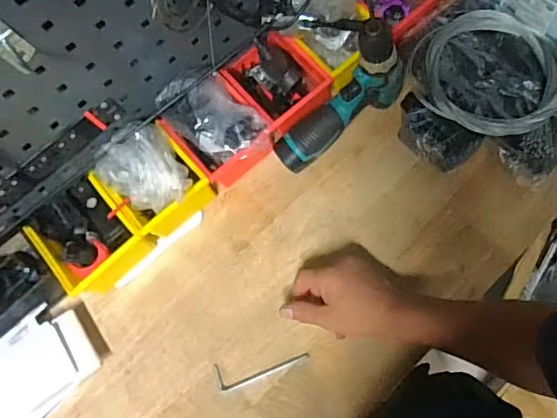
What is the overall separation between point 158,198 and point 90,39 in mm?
197

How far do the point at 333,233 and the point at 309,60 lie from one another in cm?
23.7

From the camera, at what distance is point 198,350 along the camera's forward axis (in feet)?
2.18

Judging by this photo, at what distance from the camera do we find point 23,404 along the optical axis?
0.67m

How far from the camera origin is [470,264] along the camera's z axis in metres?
0.63

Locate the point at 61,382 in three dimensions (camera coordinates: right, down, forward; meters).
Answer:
(-0.252, 0.204, 0.664)

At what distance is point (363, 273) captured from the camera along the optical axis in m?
0.58

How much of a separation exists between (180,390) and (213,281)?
0.444 feet

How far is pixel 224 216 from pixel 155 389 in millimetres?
227

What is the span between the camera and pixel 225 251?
0.69m

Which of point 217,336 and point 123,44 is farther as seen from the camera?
point 217,336

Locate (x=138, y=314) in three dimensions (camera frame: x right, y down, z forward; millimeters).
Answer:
(-174, 133, 690)

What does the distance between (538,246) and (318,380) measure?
2.539ft

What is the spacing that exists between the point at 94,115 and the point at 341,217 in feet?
1.08

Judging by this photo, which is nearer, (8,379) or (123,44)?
(123,44)

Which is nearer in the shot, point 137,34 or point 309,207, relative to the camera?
point 137,34

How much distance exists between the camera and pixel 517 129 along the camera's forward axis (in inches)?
23.50

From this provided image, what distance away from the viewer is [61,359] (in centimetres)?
66.8

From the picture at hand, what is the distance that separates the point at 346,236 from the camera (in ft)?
2.20

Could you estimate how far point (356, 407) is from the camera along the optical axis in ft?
2.02

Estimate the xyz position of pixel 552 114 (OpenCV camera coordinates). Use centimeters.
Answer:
(34.2, -11.7, 58.1)
